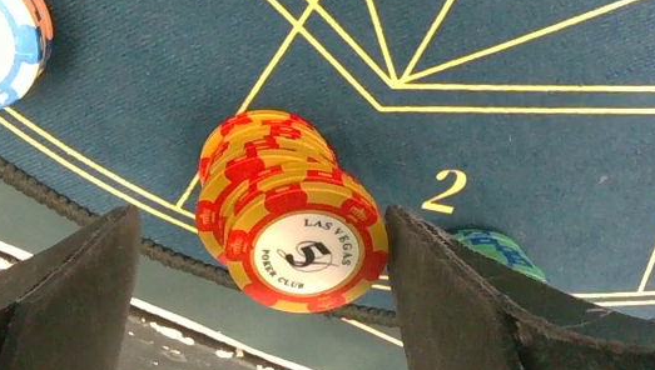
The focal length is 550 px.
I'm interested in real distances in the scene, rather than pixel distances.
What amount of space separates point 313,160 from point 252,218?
0.070 feet

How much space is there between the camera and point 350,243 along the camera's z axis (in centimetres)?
13.3

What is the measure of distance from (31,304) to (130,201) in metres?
0.094

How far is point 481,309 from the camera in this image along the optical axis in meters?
0.092

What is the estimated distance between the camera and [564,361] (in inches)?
2.70

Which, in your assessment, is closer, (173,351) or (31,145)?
(31,145)

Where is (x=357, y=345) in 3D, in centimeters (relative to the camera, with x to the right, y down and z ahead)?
(1.1, 6.4, 22.5)

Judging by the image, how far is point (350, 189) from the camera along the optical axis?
129mm

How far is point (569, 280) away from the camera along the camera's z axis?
0.207m

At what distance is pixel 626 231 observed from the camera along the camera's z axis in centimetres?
19.5

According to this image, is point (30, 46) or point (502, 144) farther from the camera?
point (502, 144)

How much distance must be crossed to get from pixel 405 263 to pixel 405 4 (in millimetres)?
66

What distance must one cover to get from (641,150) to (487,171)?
47 mm

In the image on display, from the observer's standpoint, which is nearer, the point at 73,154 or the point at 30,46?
the point at 30,46

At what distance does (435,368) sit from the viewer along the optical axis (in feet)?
0.381

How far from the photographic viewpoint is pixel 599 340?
2.59 inches

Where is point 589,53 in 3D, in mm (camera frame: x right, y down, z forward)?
(71, -36, 156)

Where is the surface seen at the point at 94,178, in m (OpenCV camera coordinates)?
(-0.073, -0.002, 0.164)

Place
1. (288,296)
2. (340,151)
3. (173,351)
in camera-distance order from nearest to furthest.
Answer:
(288,296), (340,151), (173,351)

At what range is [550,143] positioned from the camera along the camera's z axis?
0.563 ft

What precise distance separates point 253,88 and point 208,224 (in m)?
0.041

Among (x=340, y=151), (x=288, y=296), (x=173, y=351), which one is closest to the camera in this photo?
(x=288, y=296)

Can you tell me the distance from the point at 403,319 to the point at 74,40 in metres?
0.113
